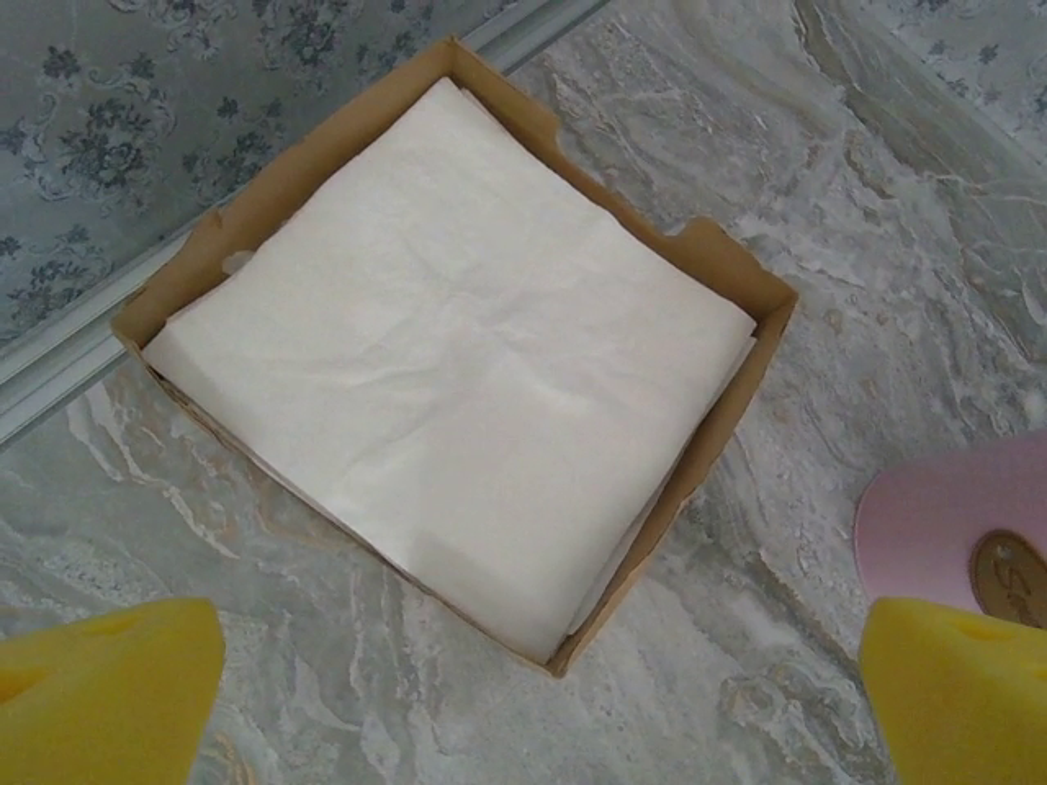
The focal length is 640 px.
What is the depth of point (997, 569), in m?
0.252
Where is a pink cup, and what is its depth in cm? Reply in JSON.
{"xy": [948, 533], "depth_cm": 27.6}
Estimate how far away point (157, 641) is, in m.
0.079
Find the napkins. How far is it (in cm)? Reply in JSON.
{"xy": [442, 345], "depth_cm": 27.8}
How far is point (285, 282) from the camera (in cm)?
26.9
